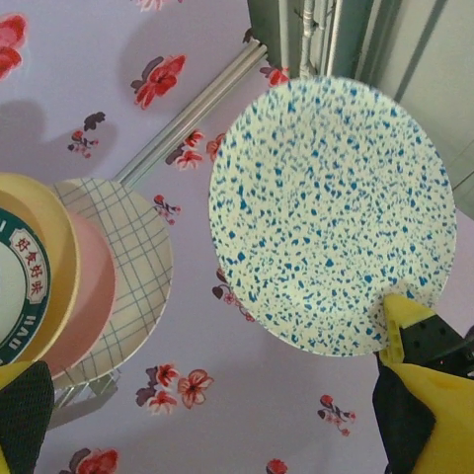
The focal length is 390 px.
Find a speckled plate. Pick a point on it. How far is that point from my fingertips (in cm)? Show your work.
Where the fingertips would meet: at (213, 358), depth ≈ 9.5 cm
Speckled plate: at (333, 212), depth ≈ 35.0 cm
Ahead = object depth - fingertip depth = 35.0 - 9.5 = 25.5 cm
Right of the fingertips ≈ 11.1 cm
Down from the fingertips ≈ -5.1 cm
Distance = √(ahead² + right² + down²) = √(25.5² + 11.1² + (-5.1)²) = 28.3 cm
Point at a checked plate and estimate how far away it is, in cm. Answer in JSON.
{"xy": [135, 262], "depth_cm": 45.4}
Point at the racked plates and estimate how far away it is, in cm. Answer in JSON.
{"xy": [41, 286], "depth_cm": 34.2}
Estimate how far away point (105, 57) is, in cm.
56.0
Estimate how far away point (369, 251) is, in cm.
35.9
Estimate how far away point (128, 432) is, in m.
0.697
